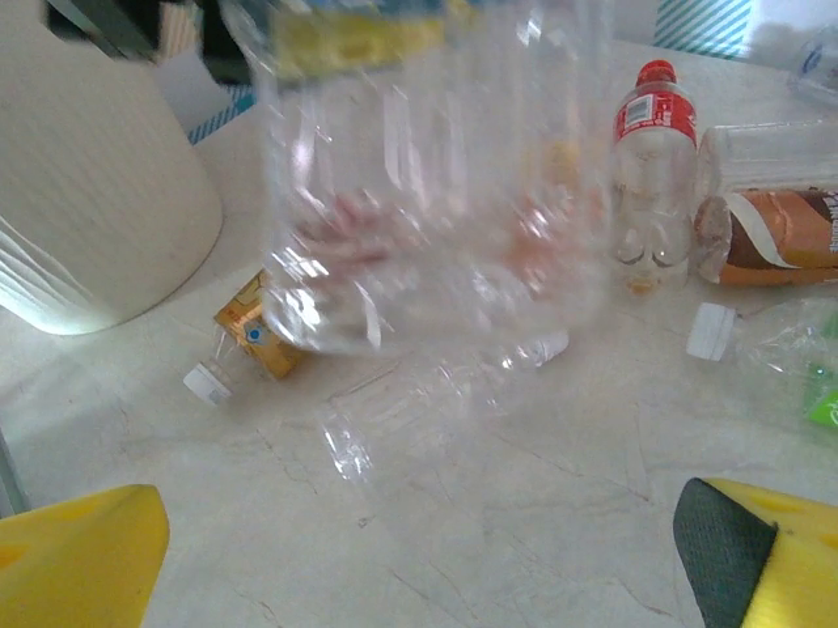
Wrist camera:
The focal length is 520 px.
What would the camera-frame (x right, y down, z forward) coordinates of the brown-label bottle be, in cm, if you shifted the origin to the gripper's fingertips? (20.2, -8.0, 20.5)
